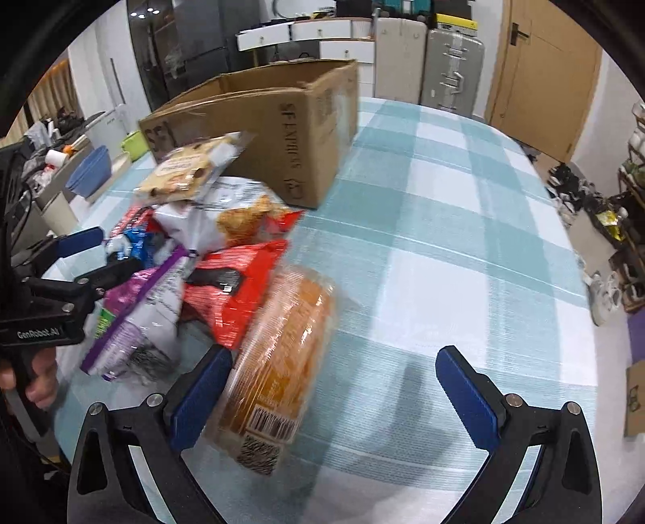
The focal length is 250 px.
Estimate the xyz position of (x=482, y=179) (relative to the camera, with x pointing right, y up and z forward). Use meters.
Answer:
(0.168, 0.114, 0.227)

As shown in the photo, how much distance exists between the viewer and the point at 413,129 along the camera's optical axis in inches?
11.75

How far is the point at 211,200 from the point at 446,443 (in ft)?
0.607

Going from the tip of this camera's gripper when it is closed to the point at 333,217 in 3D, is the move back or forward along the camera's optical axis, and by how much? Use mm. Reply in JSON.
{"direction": "forward", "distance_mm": 60}

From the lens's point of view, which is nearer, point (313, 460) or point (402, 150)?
point (313, 460)

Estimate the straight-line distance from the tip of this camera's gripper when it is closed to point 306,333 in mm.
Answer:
25

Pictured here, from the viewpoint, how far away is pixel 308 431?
0.349 ft

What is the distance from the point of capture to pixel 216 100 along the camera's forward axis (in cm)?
12.7

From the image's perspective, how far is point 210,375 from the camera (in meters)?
0.082

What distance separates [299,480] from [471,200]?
0.255 m

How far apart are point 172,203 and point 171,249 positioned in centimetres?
2.8

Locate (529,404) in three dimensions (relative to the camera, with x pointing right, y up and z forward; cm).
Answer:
(12.0, -7.6, 10.1)

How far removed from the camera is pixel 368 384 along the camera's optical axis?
12.0 cm

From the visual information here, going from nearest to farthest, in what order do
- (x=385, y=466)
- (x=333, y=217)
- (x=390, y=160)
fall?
(x=385, y=466)
(x=333, y=217)
(x=390, y=160)

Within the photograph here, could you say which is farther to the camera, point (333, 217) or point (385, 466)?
point (333, 217)

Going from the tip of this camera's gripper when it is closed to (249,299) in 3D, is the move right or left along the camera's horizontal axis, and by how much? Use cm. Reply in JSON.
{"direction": "left", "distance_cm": 4.1}

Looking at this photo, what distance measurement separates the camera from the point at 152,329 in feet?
0.314

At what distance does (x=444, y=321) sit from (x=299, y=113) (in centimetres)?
15.6

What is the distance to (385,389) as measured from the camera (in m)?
0.118

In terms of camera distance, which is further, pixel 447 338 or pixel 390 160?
pixel 390 160

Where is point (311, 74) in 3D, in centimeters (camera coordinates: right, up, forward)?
(-2.7, 23.7, 21.2)

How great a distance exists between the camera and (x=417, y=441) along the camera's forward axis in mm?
101

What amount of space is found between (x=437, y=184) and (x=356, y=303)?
6.13 inches

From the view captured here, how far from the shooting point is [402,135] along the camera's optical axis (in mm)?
283

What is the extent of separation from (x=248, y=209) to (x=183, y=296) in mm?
59

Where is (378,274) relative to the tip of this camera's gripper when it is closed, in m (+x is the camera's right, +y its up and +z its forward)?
(0.027, 0.040, 0.029)

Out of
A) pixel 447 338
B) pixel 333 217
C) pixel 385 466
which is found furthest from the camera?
pixel 333 217
